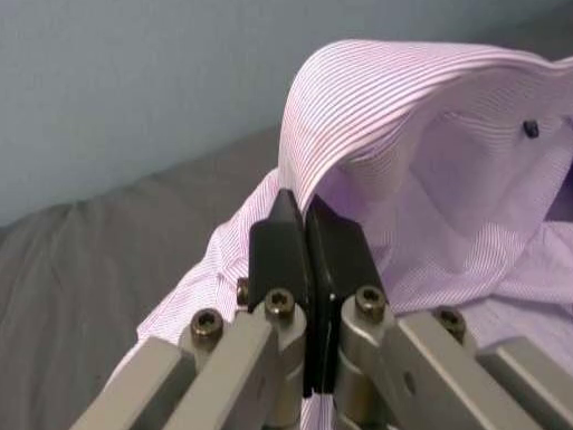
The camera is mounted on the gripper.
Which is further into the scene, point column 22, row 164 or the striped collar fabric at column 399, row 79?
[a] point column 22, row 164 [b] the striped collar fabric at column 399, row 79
[a]
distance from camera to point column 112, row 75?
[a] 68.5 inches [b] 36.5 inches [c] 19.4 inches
[c]
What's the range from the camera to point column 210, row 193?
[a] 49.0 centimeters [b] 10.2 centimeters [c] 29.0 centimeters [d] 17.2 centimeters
[a]
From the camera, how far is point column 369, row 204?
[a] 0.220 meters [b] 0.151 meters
[b]
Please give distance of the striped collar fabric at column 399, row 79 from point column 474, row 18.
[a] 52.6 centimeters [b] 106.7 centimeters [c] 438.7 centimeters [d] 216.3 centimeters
[a]
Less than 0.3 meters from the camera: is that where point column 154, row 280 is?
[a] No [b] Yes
[a]
